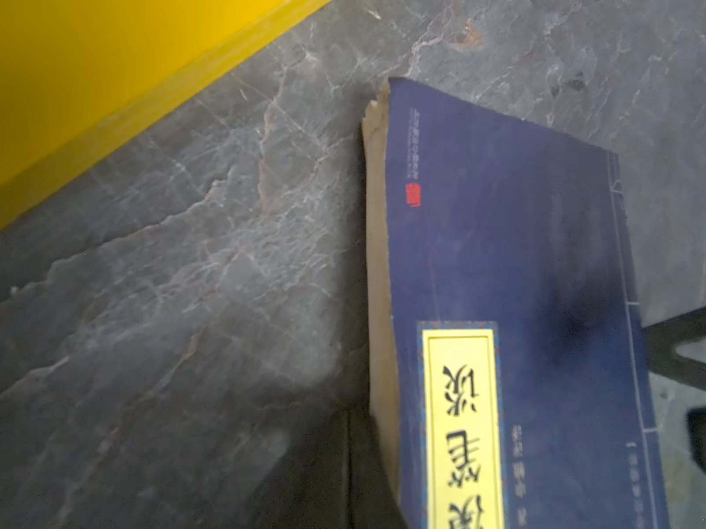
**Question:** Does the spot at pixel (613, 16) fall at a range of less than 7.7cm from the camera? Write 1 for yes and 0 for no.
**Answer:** 0

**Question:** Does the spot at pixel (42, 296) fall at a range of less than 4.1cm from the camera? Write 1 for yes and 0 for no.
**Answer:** 0

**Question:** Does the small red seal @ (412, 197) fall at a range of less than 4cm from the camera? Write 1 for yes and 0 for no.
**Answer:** 0

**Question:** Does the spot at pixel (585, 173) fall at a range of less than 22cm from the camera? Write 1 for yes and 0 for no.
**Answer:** 1

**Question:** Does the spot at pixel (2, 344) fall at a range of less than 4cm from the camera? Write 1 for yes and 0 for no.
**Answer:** 0

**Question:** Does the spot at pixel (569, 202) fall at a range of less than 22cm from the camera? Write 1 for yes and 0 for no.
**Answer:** 1

